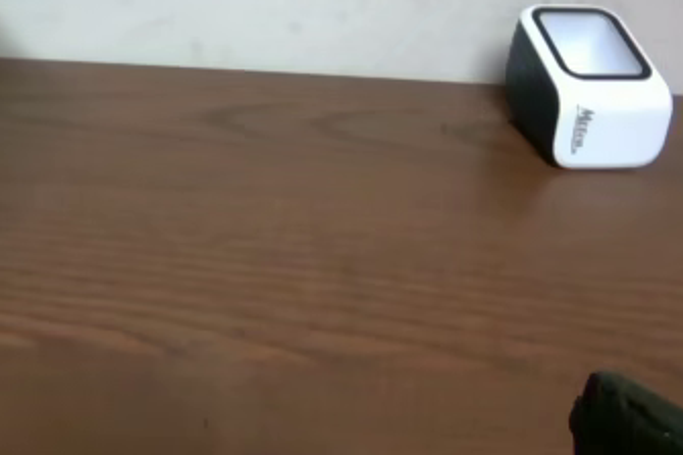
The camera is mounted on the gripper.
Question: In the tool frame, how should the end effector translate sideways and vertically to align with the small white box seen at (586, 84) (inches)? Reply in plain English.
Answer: To line the gripper up with the small white box seen at (586, 84) in its own frame, it should move 9.3in right and 2.9in down.

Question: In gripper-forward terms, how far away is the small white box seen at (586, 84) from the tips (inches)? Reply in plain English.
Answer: The approach-axis offset between the TCP and the small white box seen at (586, 84) is 14.7in.

